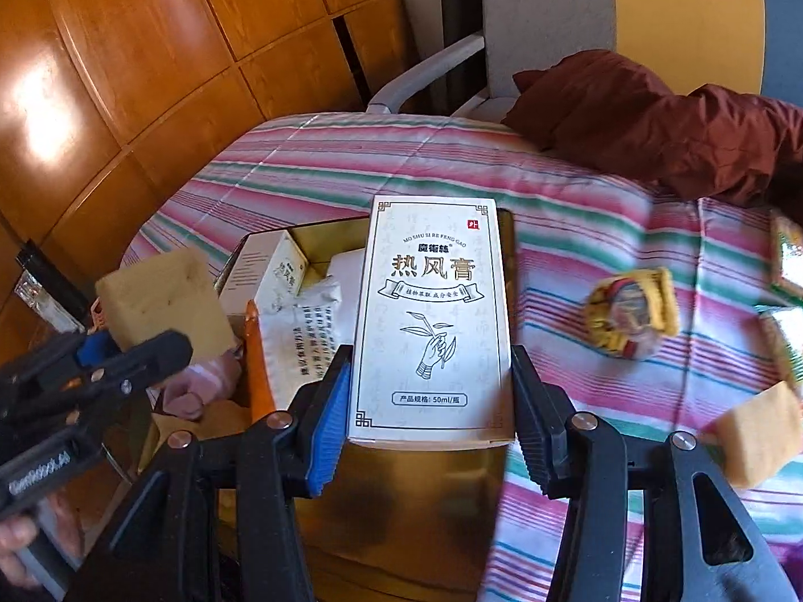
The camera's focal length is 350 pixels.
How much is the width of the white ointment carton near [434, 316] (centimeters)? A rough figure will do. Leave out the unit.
5
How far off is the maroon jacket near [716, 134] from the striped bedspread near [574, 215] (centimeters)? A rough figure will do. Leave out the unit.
16
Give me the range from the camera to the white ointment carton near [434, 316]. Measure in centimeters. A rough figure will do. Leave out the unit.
11
